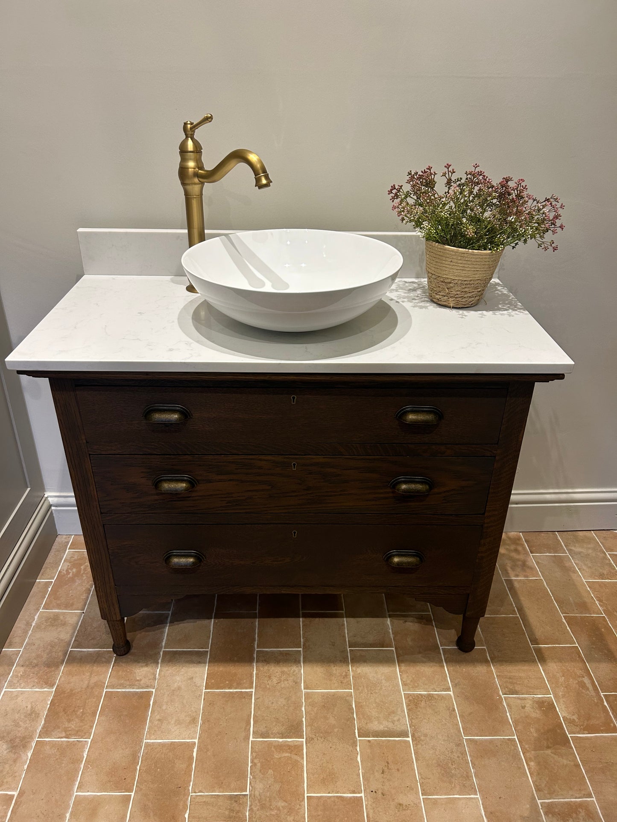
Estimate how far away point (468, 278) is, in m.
1.287
